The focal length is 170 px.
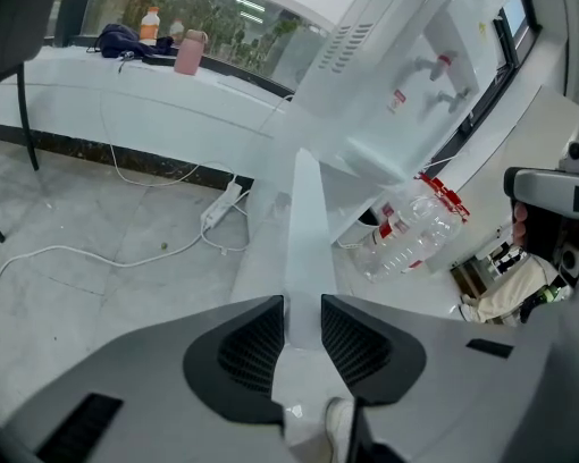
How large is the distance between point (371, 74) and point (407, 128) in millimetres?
172

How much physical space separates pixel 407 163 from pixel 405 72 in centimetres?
22.9

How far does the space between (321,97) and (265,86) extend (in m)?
0.526

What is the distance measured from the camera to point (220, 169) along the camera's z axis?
605 millimetres

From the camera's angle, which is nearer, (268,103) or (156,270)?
(156,270)

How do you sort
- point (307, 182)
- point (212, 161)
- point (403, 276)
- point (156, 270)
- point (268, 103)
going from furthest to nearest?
1. point (403, 276)
2. point (212, 161)
3. point (268, 103)
4. point (156, 270)
5. point (307, 182)

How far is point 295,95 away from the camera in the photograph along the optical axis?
0.391 meters

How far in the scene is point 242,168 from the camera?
61.9cm

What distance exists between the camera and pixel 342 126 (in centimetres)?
23.3

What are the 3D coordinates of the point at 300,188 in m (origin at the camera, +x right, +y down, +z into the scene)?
(0.012, -0.050, 0.197)

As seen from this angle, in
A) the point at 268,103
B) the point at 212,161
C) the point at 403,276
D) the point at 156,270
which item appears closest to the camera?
the point at 156,270

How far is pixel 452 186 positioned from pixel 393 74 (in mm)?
1453

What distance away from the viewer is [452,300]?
3.468 feet

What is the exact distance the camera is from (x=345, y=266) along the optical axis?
0.753 m

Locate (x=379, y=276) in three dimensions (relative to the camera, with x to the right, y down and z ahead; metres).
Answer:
(0.407, 0.213, 0.719)

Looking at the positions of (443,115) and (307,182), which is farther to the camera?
(443,115)

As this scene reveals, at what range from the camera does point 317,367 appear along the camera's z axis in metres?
0.447

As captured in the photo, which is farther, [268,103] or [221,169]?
[221,169]

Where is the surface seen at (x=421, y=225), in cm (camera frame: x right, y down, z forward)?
(50.6, -1.4, 55.2)

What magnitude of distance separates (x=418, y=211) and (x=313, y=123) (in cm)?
54.7

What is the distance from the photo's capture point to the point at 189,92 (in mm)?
378

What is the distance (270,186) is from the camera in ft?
1.476

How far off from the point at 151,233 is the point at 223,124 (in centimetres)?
40.2
